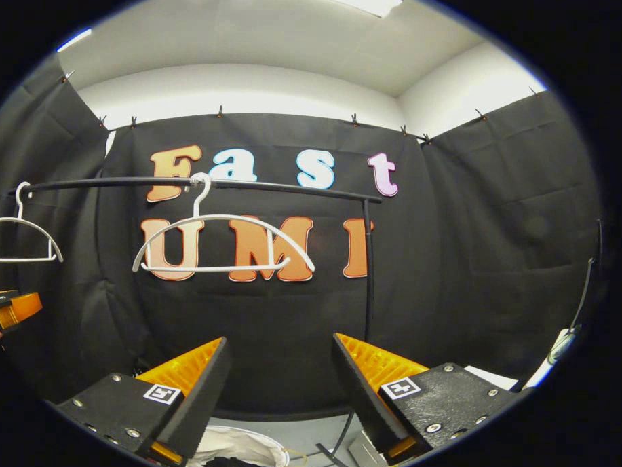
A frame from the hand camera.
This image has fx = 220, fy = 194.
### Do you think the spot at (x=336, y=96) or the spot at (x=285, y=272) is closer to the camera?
The spot at (x=285, y=272).

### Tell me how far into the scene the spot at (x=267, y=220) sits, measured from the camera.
Approximately 0.955 m.

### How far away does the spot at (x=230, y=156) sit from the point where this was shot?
Approximately 0.964 m.

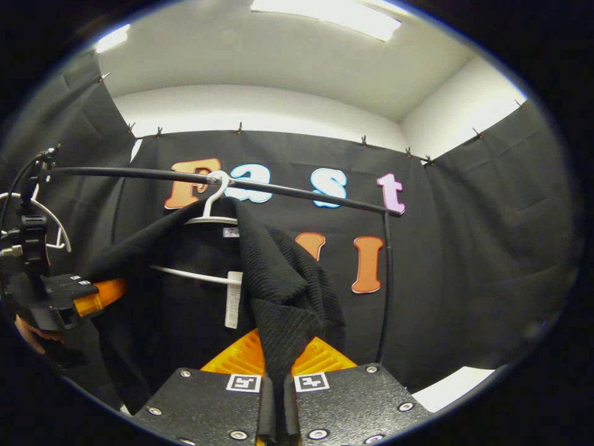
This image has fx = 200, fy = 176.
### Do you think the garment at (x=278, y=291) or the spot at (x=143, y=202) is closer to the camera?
The garment at (x=278, y=291).

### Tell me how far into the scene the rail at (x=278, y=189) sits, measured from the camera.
Approximately 0.365 m.

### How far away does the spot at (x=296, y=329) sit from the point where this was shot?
Approximately 0.100 m.

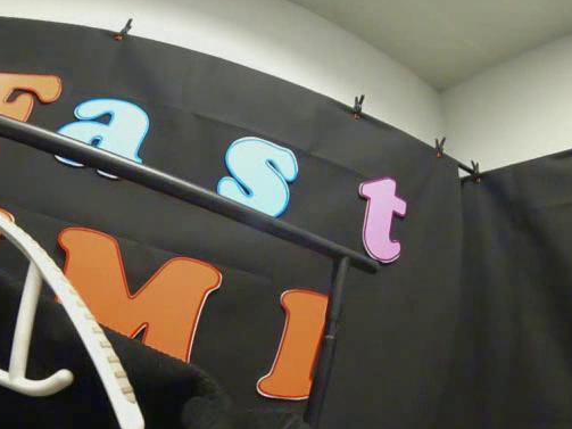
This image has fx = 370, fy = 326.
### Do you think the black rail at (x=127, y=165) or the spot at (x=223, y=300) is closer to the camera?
The black rail at (x=127, y=165).

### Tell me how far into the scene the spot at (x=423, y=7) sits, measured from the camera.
Approximately 1.719 m.

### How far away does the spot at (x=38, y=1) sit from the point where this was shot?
Approximately 0.991 m.

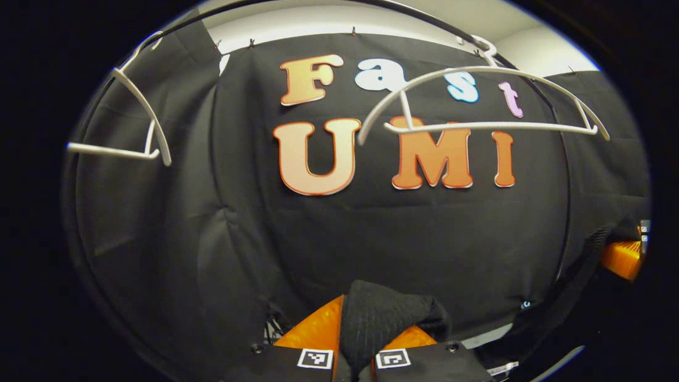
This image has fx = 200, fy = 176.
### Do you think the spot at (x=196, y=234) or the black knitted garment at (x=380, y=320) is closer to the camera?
The black knitted garment at (x=380, y=320).

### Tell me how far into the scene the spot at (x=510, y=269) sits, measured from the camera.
Approximately 0.706 m.

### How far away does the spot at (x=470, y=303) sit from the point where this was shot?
Approximately 0.719 m.

